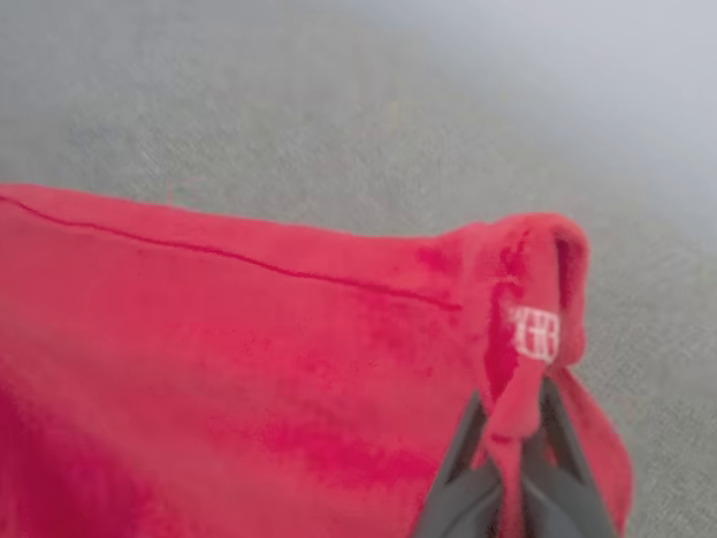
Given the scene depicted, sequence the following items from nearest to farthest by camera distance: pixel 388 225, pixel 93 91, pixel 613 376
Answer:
pixel 613 376 < pixel 388 225 < pixel 93 91

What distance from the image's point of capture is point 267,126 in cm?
35.7

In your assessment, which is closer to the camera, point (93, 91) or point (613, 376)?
point (613, 376)

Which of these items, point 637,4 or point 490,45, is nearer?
point 637,4

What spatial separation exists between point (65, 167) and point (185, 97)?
7.7cm

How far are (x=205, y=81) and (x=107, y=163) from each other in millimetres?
75

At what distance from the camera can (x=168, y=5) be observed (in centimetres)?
42.7

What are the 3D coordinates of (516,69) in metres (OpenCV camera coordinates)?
(0.119, -0.153, 0.429)

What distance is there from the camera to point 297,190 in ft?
1.08

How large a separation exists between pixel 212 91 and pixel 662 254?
281 millimetres

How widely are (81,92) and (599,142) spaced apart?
0.35 metres

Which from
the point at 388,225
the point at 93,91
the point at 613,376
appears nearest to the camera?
the point at 613,376

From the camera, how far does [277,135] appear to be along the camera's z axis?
0.35m

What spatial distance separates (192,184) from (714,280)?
0.940ft

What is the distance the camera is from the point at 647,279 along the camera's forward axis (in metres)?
0.27

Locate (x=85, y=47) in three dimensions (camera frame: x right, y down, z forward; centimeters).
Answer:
(-16.9, -14.1, 41.7)

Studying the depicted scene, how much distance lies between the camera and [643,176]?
40.1 cm

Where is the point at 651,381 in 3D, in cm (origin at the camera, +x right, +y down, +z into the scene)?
(13.7, 5.3, 24.6)

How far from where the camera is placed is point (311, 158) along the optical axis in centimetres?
34.0

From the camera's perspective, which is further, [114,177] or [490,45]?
[490,45]

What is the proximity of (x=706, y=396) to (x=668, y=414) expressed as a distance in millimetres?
22

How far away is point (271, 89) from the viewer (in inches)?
14.67

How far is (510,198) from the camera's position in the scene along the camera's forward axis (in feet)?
1.01
